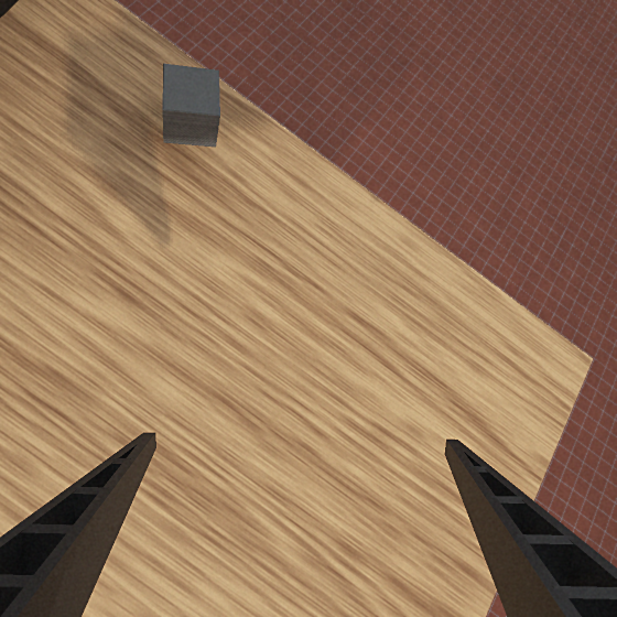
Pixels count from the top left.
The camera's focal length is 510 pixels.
How far away is the spot at pixel (87,417) from the hand's fingertips? 11.7 centimetres.
If the hand keeps moving straight where it points, how far until the fingertips are level with the block at (191,105)? Roughly 12.5 centimetres ahead of the tips.
Compute the distance along the gripper's forward axis from the finger tips to the spot at pixel (403,477). The spot at pixel (403,477) is 7.5 centimetres ahead.
Before approaching the block at (191,105), how far must I move horizontally and vertically to be lined up? It needs 5.9 centimetres to the left and 12.4 centimetres up.
How far is the spot at pixel (63,363) displaced sideways from the gripper fingers? Maybe 11.4 centimetres to the left.
Is the spot at pixel (403,477) left or right of the gripper, and by how much? Just about 5.3 centimetres to the right.
Tell me whether the jaws would still fall short of the spot at pixel (63,363) once pushed 5 centimetres along their axis. Yes.
